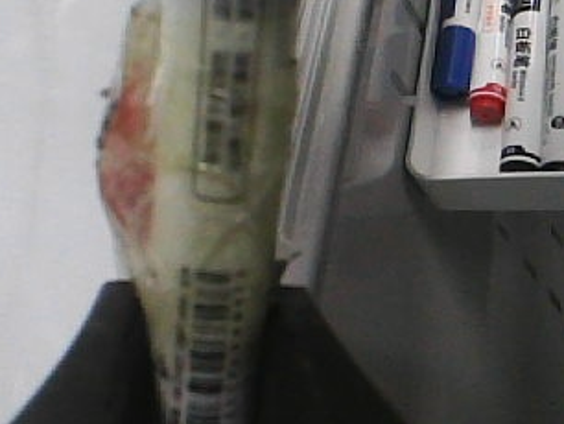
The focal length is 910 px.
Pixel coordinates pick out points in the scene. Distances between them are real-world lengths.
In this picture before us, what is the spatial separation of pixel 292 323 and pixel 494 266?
0.380 metres

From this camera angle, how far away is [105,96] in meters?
0.186

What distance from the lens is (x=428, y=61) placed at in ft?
1.306

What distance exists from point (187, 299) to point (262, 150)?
0.058 ft

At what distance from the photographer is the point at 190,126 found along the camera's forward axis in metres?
0.088

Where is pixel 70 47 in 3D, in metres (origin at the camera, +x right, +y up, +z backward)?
(-0.046, 0.036, -0.195)

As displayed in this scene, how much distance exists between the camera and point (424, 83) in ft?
1.291

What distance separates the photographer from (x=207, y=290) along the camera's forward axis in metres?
0.094

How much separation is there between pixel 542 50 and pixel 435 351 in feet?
0.440

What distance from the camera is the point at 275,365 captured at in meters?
0.099

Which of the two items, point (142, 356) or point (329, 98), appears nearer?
point (142, 356)

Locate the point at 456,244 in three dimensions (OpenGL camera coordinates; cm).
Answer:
(7.9, -1.4, -43.0)

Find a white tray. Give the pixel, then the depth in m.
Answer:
(528, 190), 0.357 m

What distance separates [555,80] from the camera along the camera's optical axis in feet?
1.213

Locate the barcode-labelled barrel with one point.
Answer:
(218, 244)

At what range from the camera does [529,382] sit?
495 millimetres

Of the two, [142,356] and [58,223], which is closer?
[142,356]

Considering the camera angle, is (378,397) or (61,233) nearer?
(378,397)

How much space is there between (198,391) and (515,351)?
40.3 centimetres
